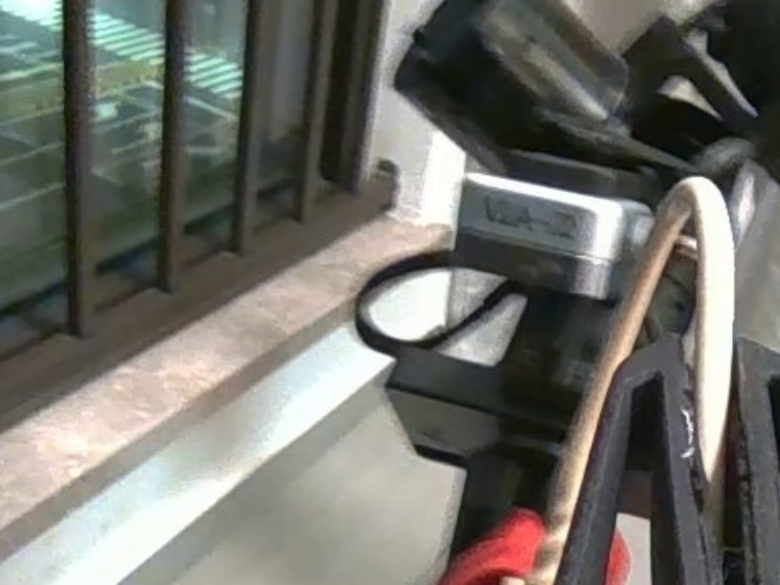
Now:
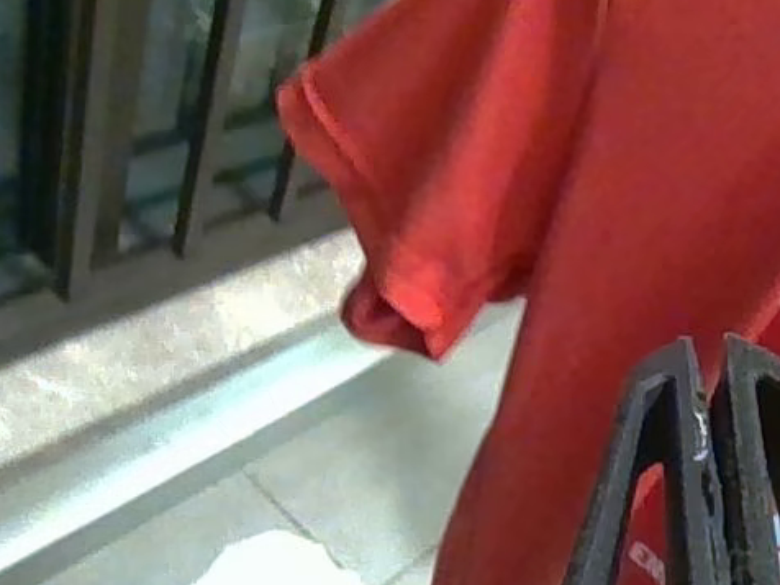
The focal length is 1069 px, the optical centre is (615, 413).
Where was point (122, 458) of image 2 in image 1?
out of view
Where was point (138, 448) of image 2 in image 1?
out of view
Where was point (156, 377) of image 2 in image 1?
out of view
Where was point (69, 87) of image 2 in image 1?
out of view
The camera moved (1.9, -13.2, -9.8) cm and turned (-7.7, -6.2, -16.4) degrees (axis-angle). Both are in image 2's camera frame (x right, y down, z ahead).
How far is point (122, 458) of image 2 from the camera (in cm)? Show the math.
Same point in image 1: out of view, so can't triangulate
Depth ≈ 113.1 cm
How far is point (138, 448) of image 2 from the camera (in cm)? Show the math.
Same point in image 1: out of view, so can't triangulate
Depth ≈ 114.4 cm
